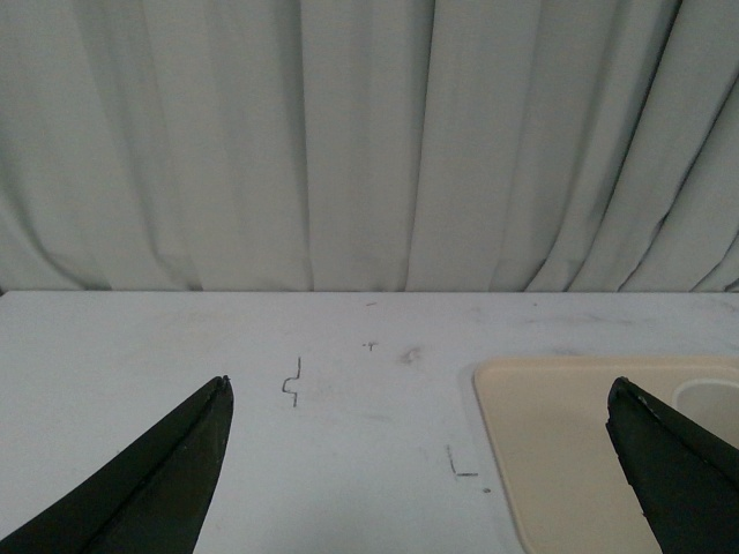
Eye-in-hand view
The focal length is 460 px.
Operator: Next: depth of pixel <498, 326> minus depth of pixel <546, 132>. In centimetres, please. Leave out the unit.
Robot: 7.8
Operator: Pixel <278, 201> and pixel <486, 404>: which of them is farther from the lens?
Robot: pixel <278, 201>
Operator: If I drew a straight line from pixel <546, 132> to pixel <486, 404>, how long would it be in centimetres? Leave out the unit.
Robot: 28.3
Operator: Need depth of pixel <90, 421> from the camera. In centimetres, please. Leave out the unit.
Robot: 41.6
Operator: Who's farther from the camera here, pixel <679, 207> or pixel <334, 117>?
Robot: pixel <679, 207>
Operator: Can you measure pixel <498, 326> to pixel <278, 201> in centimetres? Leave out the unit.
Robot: 29.4
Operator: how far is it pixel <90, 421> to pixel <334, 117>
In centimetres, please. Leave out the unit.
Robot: 36.3
